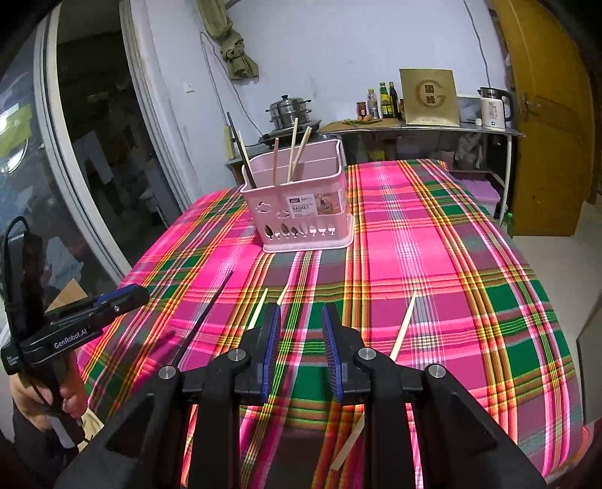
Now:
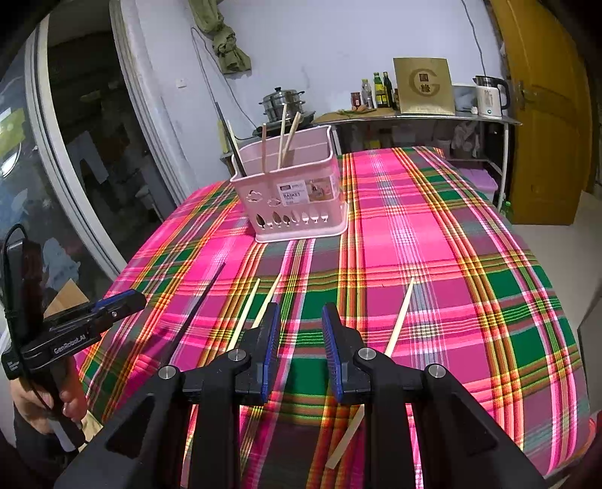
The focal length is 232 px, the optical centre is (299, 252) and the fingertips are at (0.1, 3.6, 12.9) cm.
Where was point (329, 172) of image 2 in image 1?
[337, 187]
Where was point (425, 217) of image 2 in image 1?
[428, 232]
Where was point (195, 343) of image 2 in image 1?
[204, 349]
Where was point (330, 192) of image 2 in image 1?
[338, 206]
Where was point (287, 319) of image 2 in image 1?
[294, 328]
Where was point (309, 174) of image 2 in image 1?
[319, 188]
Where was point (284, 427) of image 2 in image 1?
[285, 430]
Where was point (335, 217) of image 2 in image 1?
[341, 230]
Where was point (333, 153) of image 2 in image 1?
[341, 167]
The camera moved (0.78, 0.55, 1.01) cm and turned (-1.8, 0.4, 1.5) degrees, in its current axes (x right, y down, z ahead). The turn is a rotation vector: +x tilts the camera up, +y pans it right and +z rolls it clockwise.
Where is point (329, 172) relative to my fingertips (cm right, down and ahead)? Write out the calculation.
In image 1: (337, 187)
Lens distortion: small
With the camera's turn undone = (337, 187) rotated by (1.8, -0.4, -1.5) degrees = (334, 178)
Disparity in y = 178 - 172 = 6 px, too small to triangulate
Depth ≈ 27.4 cm
Right of the camera ≈ 3.6 cm
Down from the camera ≈ -9.9 cm
From the fingertips = (right, down, depth) - fingertips = (3.6, -9.9, 27.4) - (0.1, 3.6, 12.9) = (3.5, -13.5, 14.5) cm
Between the fingers? no
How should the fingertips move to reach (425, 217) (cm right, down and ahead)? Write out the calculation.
In image 1: (428, 232)
Lens distortion: too large to triangulate
Depth ≈ 29.7 cm
Right of the camera ≈ 18.2 cm
Down from the camera ≈ -5.0 cm
From the fingertips = (right, down, depth) - fingertips = (18.2, -5.0, 29.7) - (0.1, 3.6, 12.9) = (18.1, -8.6, 16.8) cm
Between the fingers? no
